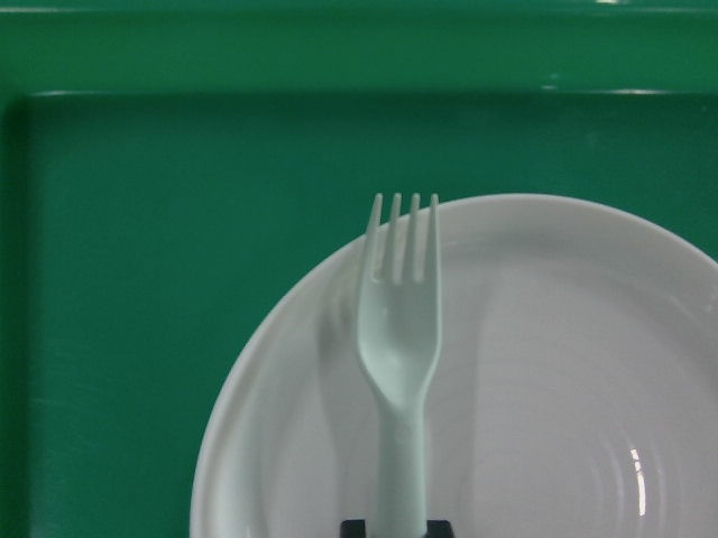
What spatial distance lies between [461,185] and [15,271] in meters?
0.144

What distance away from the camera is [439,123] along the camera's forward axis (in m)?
0.169

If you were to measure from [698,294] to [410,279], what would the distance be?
0.089 metres

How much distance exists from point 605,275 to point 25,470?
0.191 meters

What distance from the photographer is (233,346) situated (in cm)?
16.5

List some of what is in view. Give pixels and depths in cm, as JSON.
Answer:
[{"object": "pale plastic fork", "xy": [397, 336], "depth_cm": 15.7}]

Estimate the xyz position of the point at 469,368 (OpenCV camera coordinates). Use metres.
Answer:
(0.035, 0.031, 0.164)

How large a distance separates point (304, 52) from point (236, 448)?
0.120 metres

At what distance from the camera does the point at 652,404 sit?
164 millimetres

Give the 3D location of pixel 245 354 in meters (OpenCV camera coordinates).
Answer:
(-0.034, 0.025, 0.154)

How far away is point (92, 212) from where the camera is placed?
0.542ft

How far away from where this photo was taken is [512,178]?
0.554 ft

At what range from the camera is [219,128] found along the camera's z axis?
16.7 cm

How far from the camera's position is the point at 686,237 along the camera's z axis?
169mm

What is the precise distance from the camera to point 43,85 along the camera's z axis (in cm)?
16.3
